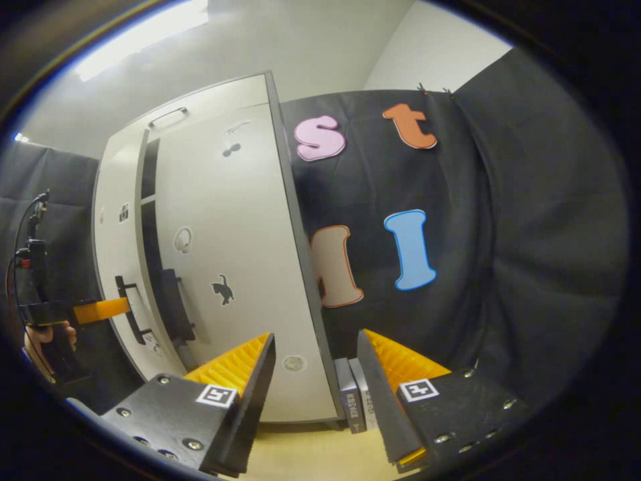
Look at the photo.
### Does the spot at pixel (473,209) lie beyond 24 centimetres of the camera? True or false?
true

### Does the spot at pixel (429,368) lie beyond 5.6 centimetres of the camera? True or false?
true

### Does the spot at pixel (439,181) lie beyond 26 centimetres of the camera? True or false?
true

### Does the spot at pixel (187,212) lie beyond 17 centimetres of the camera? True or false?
true

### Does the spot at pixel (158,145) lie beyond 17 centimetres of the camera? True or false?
true

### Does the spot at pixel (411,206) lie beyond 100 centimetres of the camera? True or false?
false

